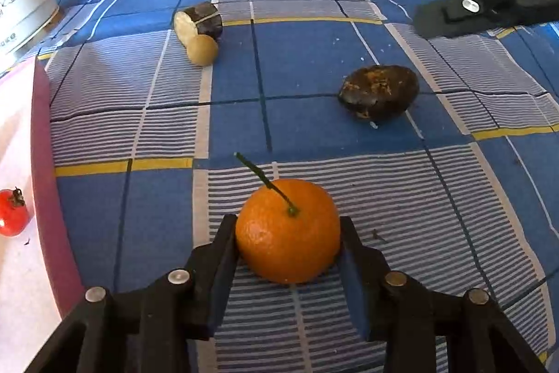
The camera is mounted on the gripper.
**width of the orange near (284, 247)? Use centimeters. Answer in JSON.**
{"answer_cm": 3.8}

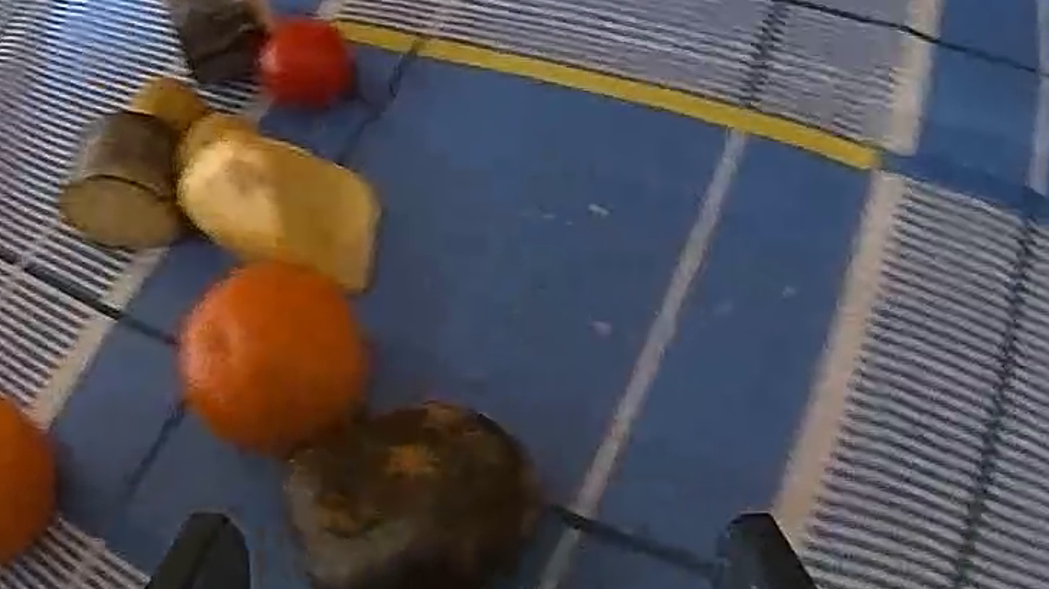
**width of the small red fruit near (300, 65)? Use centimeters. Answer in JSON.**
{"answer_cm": 2.6}

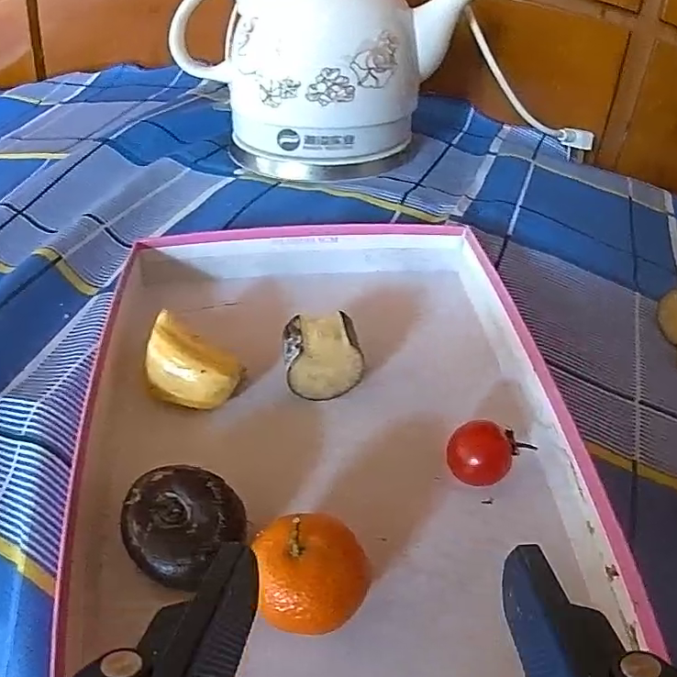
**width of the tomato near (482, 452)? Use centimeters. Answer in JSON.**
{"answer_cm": 2.7}

